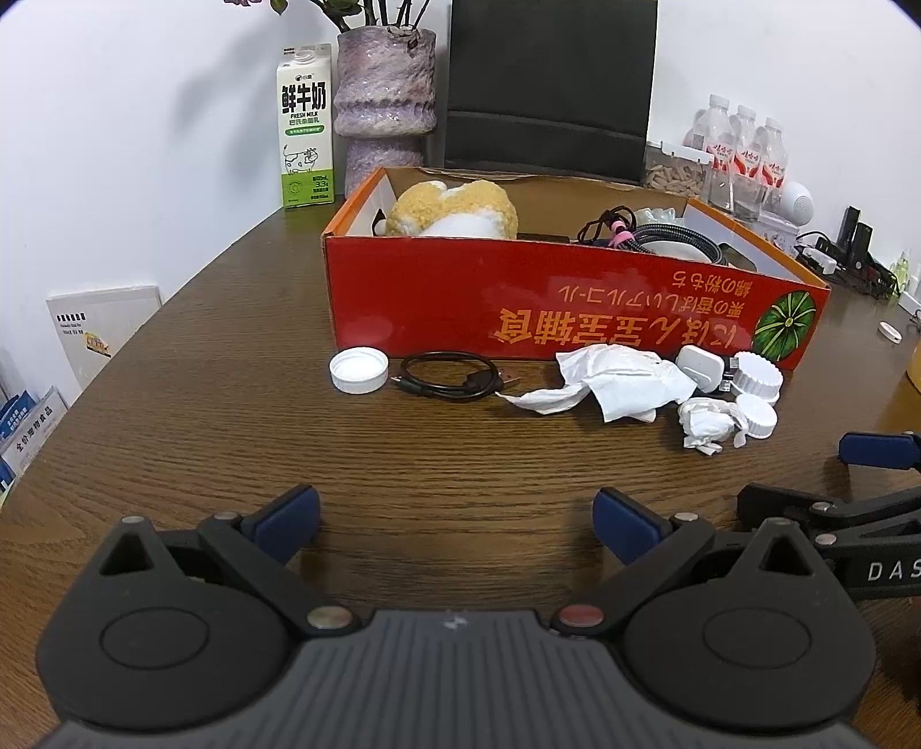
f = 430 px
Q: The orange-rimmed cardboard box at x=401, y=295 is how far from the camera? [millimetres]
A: 211 mm
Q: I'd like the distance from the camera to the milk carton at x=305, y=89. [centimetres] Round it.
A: 43 cm
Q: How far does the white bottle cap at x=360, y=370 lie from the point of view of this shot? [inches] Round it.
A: 8 in
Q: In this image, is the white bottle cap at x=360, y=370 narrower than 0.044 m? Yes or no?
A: yes
